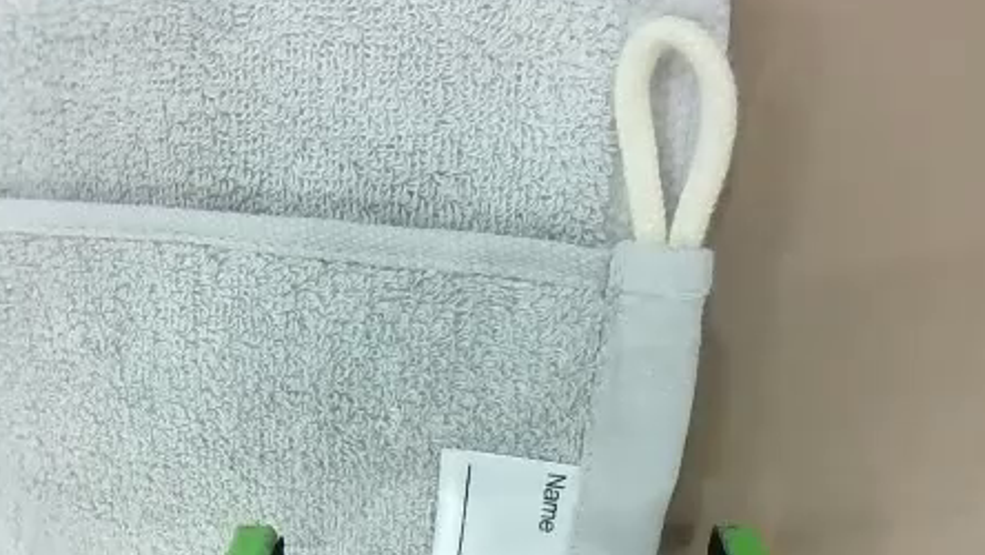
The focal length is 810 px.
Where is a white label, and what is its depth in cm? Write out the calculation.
Pixel: (504, 518)
Edges: (435, 519), (569, 538)
Size in pixels = sqrt((569 - 435)**2 + (538 - 519)**2) = 135 px
Actual size ~ 2.8 cm
Distance from the camera = focal length * actual size / size in pixels = 810 * 2.8 / 135 = 16.8 cm
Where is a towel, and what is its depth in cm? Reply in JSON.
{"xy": [154, 251], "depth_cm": 15.0}
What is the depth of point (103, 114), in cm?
14.1
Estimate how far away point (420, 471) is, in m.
0.159
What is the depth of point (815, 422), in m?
0.144
